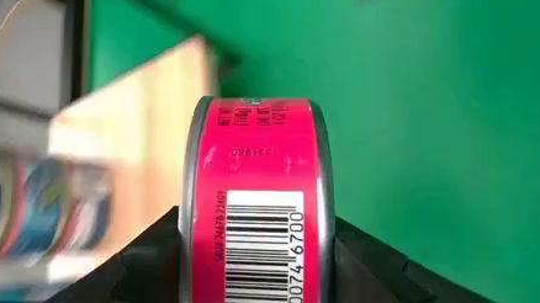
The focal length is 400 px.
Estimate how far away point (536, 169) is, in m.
0.194
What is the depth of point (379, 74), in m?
0.248
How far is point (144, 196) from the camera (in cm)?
29.2
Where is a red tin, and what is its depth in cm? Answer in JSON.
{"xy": [257, 237], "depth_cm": 8.4}
